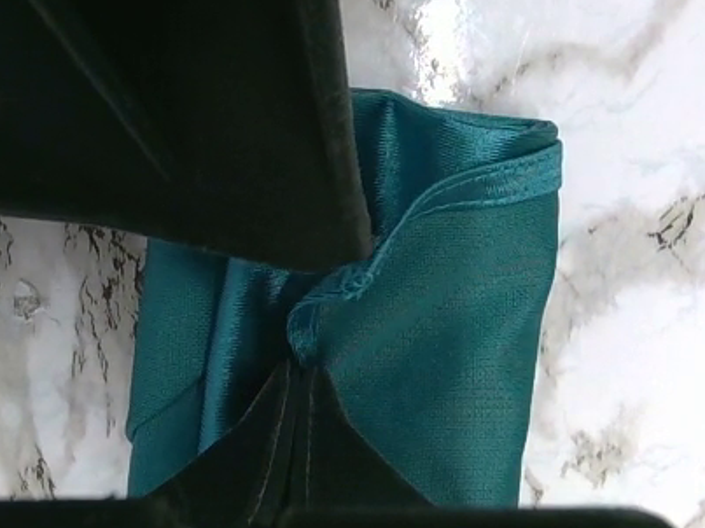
### Which has more distance from the camera: the spot at pixel [74, 20] or the spot at pixel [212, 289]? Answer in a sentence.
The more distant is the spot at pixel [212, 289].

### what's the gap in depth from the spot at pixel [237, 133] to the spot at pixel [658, 46]
Answer in inches. Tell me briefly.
About 2.9 inches.

### What depth does the camera see the spot at pixel [642, 446] at? Answer in inches. Tell me briefly.
7.0 inches, roughly.

### is the spot at pixel [467, 326] closer than 3 inches to the camera
True or false?
false

### Estimate how far from the lens the spot at pixel [515, 416] is. Answer in inches. Tell me briefly.
Looks like 6.4 inches.

### What distance separates the spot at pixel [658, 46] from the spot at pixel [212, 289]? Answer in inches. Tell me briefly.
Approximately 4.6 inches.

